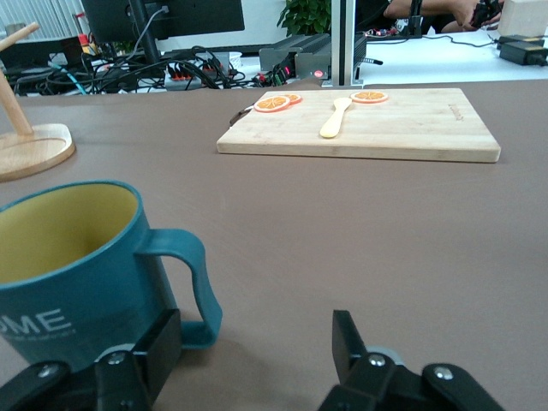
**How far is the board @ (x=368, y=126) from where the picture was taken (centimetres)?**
43.2 cm

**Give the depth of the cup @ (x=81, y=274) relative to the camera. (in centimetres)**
13.0 cm

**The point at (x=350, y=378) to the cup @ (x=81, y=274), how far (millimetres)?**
107 mm

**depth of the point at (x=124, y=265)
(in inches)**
5.7 in

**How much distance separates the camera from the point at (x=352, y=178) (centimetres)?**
35.7 cm

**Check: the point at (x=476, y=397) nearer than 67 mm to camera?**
no

